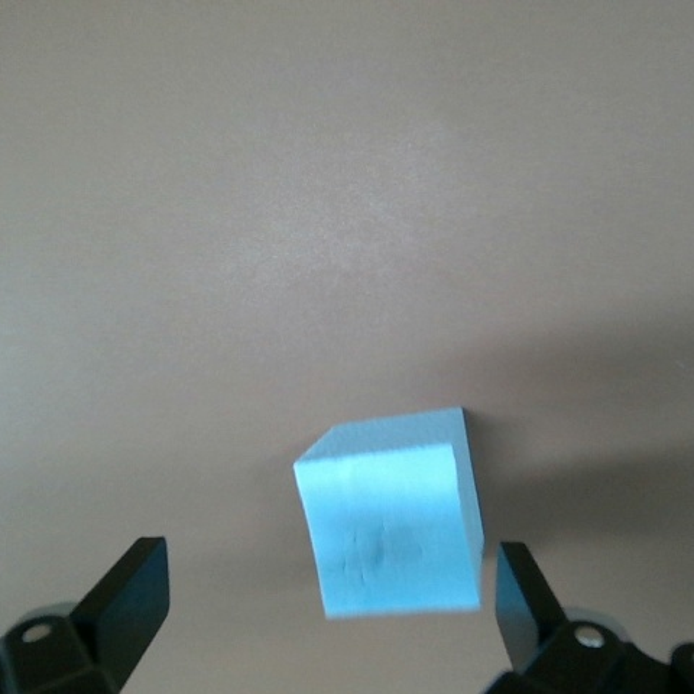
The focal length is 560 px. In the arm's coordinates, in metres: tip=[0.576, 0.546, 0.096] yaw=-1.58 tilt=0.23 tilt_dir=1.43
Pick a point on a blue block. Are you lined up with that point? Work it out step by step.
Blue block: at (388, 490)
Where the gripper would land: (356, 522)
Gap right in the picture: about 0.011 m
Gap up in the picture: about 0.011 m
Picture right, in the arm's axes = (cos(yaw), sin(yaw)) = (cos(-1.58), sin(-1.58)) = (-0.009, -1.000)
Picture up, in the arm's axes = (-sin(yaw), cos(yaw)) = (1.000, -0.009)
Move = gap right * picture right + gap up * picture up = 0.011 * (-0.009, -1.000) + 0.011 * (1.000, -0.009) = (0.011, -0.011) m
Goal = tip + move = (0.576, 0.546) + (0.011, -0.011) = (0.587, 0.535) m
Length of the move = sqrt(0.011^2 + (-0.011)^2) = 0.016 m
Lined up (within 0.02 m)? 0.016 < 0.02, so yes
